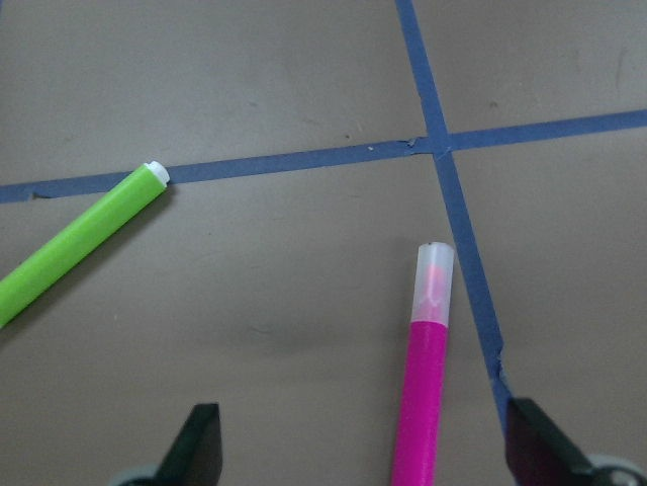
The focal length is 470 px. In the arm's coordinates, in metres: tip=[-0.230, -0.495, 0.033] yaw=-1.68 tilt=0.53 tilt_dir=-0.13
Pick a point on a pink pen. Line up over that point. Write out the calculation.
Pink pen: pixel (414, 461)
Spot straight below the gripper: (354, 419)
Gap right in the image ~ 0.021 m
Gap up in the image ~ -0.016 m
Image right, in the arm's axes = (cos(yaw), sin(yaw)) = (cos(-1.68), sin(-1.68)) = (-0.109, -0.994)
Image up, in the arm's axes = (-sin(yaw), cos(yaw)) = (0.994, -0.109)
Move = gap right * image right + gap up * image up = 0.021 * (-0.109, -0.994) + (-0.016) * (0.994, -0.109) = (-0.018, -0.019) m
New position = tip + move = (-0.230, -0.495) + (-0.018, -0.019) = (-0.248, -0.514) m
Length of the move = sqrt((-0.018)**2 + (-0.019)**2) = 0.026 m
Lined up before the move (within 0.02 m)? 0.026 >= 0.02, so no
